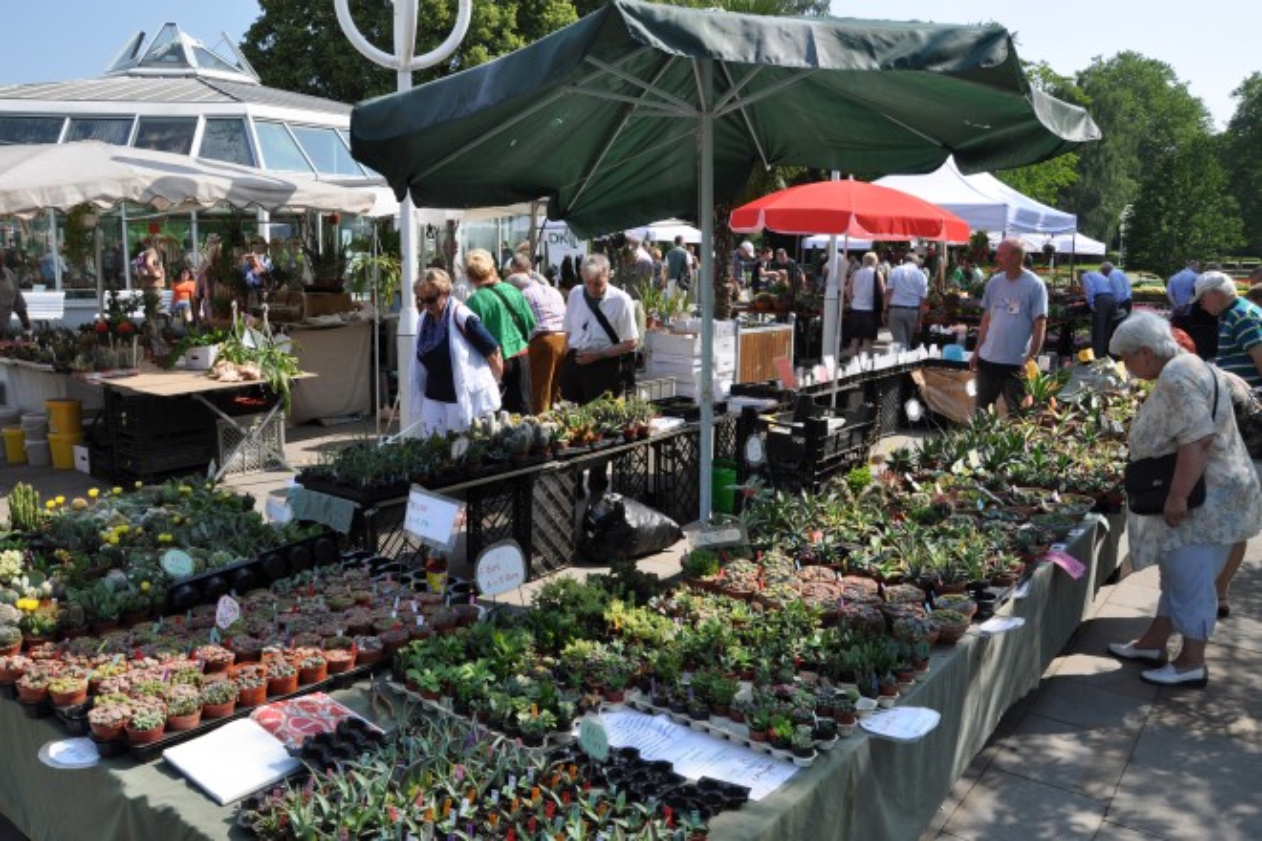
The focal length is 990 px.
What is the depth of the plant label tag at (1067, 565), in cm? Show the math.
Edge pixels: (1047, 550), (1083, 575)
Real size ≈ 19.2 cm
Size in pixels = √((1083 - 1047)² + (575 - 550)²) = 44 px
Distance from the camera = focal length × real size / size in pixels = 990 × 19.2 / 44 = 432.0 cm
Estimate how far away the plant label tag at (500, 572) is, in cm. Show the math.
Edge pixels: (500, 541), (500, 595)
Real size ≈ 18.5 cm
Size in pixels = 595 - 541 = 54 px
Distance from the camera = focal length × real size / size in pixels = 990 × 18.5 / 54 = 339.2 cm
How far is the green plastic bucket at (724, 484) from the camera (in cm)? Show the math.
Edge pixels: (724, 460), (724, 514)
Real size ≈ 37.0 cm
Size in pixels = 514 - 460 = 54 px
Distance from the camera = focal length × real size / size in pixels = 990 × 37.0 / 54 = 678.3 cm
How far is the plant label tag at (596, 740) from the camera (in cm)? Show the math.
Edge pixels: (588, 713), (599, 761)
Real size ≈ 12.8 cm
Size in pixels = √((599 - 588)² + (761 - 713)²) = 49 px
Distance from the camera = focal length × real size / size in pixels = 990 × 12.8 / 49 = 258.6 cm
